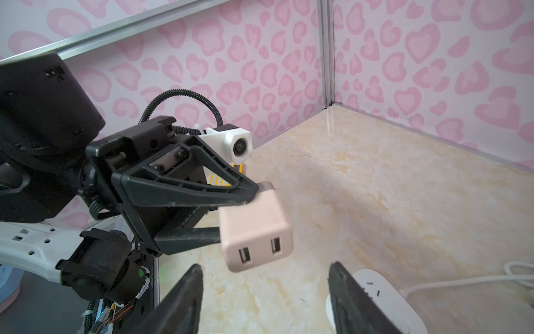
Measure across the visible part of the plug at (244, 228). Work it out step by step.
True span ~ 3.7 cm
Endpoints: (220, 237), (286, 215)
Span in the image = sqrt((286 - 220)**2 + (237 - 215)**2) = 70 px
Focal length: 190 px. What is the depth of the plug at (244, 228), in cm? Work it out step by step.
Distance from the camera = focal length * true span / span in the image = 190 * 3.7 / 70 = 10.0 cm
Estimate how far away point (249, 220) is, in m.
0.106
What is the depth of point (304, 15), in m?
0.604
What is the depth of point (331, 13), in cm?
60.3
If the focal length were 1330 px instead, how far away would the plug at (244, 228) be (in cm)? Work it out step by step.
Distance from the camera = focal length * true span / span in the image = 1330 * 3.7 / 70 = 70.3 cm
